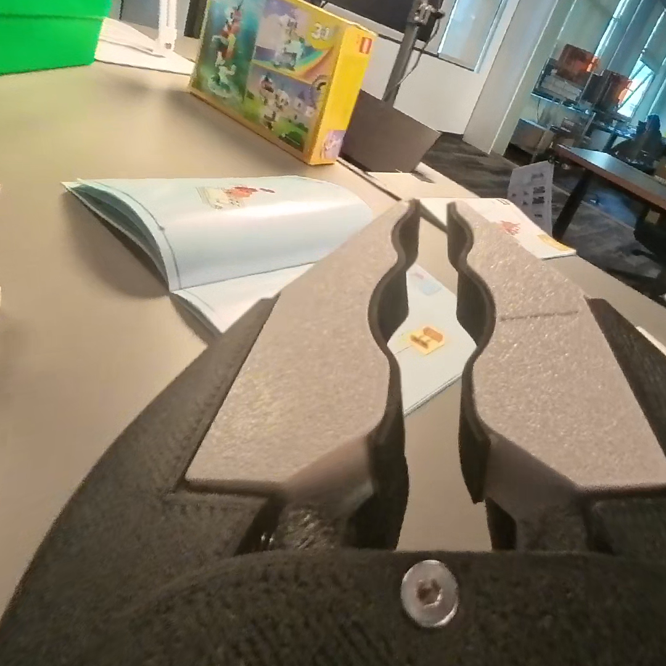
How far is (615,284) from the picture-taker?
0.49 metres

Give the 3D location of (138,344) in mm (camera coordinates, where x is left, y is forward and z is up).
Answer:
(80, 241, -1)

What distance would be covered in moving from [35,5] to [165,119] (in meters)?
0.12

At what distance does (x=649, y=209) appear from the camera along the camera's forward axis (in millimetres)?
2329

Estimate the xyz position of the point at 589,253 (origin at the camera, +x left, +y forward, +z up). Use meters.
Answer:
(-1.824, 3.190, 0.557)

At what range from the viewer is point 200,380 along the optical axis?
0.09m

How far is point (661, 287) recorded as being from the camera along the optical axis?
2463 millimetres

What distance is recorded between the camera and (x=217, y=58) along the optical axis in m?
0.53

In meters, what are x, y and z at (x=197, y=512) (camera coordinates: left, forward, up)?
(0.015, 0.071, -0.021)

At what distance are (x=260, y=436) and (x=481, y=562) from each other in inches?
1.38

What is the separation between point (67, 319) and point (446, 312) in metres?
0.21

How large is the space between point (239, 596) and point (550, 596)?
0.102ft

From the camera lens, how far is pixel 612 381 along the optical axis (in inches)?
2.88

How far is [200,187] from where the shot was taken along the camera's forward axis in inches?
13.05

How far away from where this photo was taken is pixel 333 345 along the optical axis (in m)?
0.09

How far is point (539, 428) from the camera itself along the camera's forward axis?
0.229 ft

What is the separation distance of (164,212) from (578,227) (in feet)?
13.62
